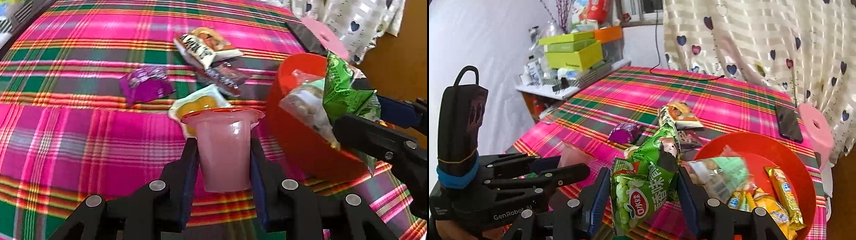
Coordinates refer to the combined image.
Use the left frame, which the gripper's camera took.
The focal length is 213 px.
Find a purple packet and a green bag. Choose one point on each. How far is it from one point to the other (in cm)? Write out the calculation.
Purple packet: pixel (146, 87), depth ≈ 24.4 cm
Green bag: pixel (343, 90), depth ≈ 12.4 cm
Difference across the image ≈ 17.0 cm
Depth difference = 24.4 - 12.4 = 12.0 cm
Total distance = √(difference across the image² + depth difference²) = √(17.0² + 12.0²) = 20.8 cm
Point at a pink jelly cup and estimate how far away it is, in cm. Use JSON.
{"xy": [224, 147], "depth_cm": 10.2}
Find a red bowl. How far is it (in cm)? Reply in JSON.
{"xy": [295, 135], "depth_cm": 22.7}
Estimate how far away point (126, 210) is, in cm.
6.6
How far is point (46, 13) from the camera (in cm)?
37.1
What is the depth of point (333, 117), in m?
0.129
